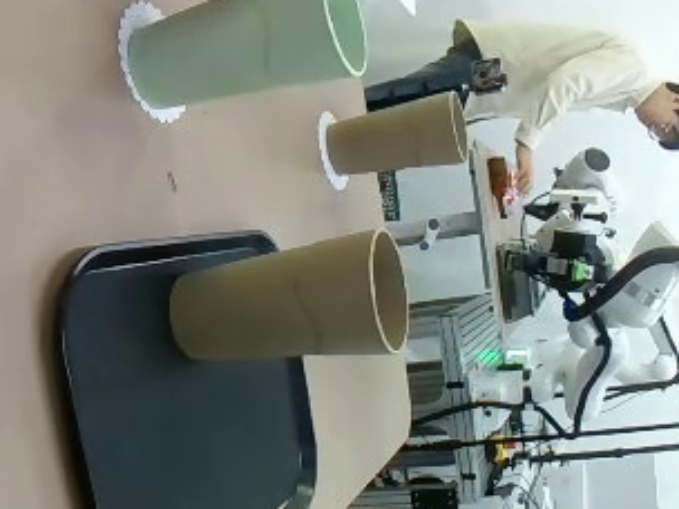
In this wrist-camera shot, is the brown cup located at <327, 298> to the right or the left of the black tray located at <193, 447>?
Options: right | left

right

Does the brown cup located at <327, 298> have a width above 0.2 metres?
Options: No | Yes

No

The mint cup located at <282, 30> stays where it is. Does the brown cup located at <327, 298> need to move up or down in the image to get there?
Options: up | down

up

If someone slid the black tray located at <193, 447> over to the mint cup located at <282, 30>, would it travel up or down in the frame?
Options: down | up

up

